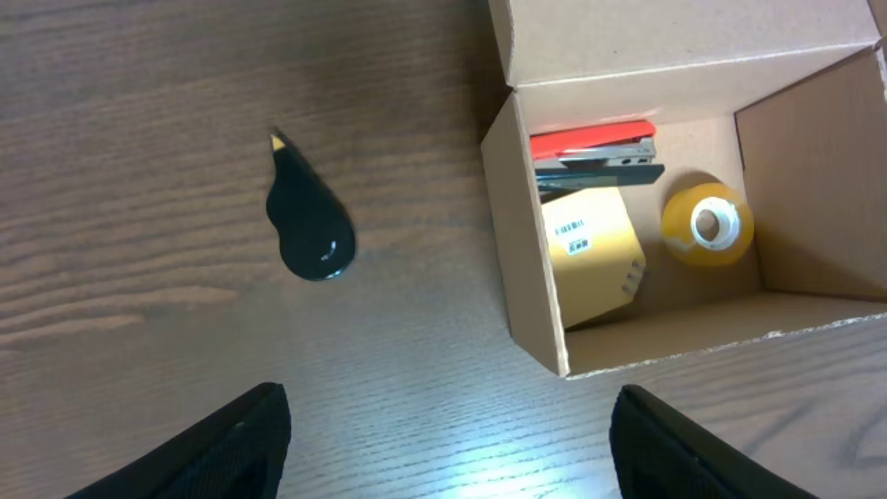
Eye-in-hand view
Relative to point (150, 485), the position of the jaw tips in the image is higher.
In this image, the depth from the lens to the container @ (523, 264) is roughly 24.0 centimetres.
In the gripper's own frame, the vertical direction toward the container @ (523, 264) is down.
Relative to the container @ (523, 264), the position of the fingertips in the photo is lower.
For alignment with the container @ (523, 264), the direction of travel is right.
